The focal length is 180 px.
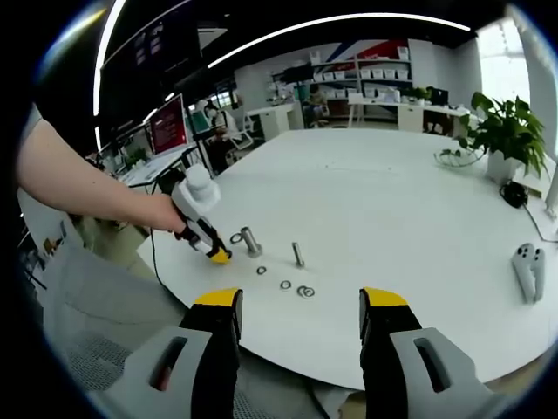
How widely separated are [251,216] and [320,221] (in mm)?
183

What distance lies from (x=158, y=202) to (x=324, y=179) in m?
0.463

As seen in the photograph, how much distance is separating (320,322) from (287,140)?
992 mm

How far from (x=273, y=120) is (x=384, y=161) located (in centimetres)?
319.3

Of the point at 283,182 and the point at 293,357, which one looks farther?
the point at 283,182

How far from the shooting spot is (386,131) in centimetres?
92.2

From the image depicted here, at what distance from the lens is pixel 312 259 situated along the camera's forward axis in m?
0.332

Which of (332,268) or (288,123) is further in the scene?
(288,123)

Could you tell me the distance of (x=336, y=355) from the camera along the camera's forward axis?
0.608ft

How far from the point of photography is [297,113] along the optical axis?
3.684 metres

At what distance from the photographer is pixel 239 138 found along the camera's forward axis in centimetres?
251.4

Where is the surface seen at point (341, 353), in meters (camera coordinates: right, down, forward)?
(0.064, 0.193, 0.186)

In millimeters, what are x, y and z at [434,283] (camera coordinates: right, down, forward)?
(237, 124, 225)

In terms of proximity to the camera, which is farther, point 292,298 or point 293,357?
point 292,298

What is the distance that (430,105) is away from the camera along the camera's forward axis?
87.71 inches

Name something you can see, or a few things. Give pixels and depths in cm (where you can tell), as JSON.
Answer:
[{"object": "potted plant", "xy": [500, 131]}, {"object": "white controller", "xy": [526, 271]}, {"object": "stud", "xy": [250, 240], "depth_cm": 34.4}]

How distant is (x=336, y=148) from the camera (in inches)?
30.51

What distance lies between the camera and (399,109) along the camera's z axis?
2.109 metres
